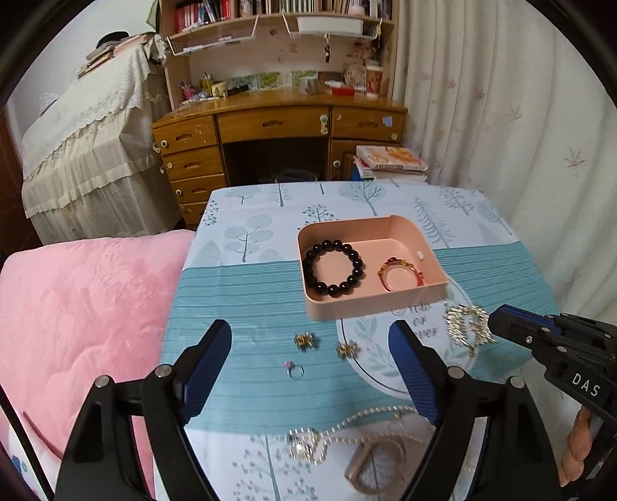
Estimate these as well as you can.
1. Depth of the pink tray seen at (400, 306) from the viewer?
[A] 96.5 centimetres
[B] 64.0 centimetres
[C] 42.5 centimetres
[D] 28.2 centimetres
[D]
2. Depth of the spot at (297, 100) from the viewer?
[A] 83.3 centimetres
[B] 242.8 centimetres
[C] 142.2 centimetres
[A]
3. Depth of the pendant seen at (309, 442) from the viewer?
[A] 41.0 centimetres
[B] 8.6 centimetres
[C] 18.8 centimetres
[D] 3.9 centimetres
[C]
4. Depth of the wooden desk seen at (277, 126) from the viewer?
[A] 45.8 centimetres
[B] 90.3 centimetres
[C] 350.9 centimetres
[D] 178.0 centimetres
[B]
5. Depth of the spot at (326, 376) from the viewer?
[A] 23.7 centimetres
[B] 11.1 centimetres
[A]
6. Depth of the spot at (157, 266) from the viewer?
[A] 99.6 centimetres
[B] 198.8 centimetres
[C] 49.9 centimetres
[C]
